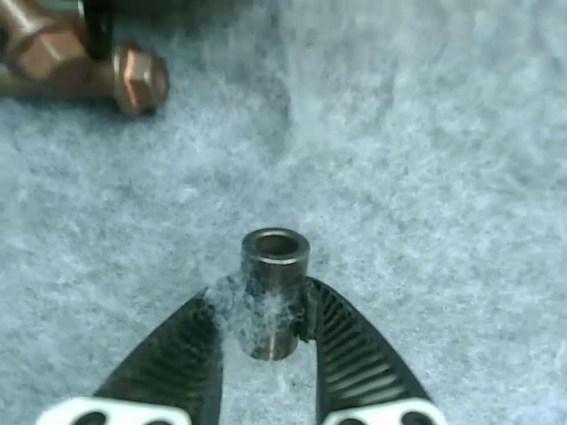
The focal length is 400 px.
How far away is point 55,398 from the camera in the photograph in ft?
0.513

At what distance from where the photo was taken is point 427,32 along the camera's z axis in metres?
0.118

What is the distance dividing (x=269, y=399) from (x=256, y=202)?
8.1 centimetres

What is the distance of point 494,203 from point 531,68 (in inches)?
1.65

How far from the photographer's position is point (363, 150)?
0.125 metres

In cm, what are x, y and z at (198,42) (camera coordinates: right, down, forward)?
(-2.9, -5.1, 11.9)

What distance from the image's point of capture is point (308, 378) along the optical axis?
15.4 centimetres

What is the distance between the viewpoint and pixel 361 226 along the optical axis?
0.131 meters

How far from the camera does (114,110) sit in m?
0.125

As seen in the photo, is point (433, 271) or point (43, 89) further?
point (433, 271)

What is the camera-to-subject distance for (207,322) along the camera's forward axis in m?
0.102

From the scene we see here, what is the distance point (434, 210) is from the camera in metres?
0.130

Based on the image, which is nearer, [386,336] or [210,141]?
[210,141]

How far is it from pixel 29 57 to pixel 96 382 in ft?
0.384

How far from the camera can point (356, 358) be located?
9.1 cm

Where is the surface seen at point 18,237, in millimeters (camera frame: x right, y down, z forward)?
(-94, 9, 137)

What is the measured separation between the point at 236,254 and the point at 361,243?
0.138ft

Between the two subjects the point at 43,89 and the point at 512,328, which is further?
the point at 512,328

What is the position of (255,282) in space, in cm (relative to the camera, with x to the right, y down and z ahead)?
(-1.0, 1.8, 10.2)

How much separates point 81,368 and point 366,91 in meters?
0.144

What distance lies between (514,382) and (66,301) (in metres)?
0.168
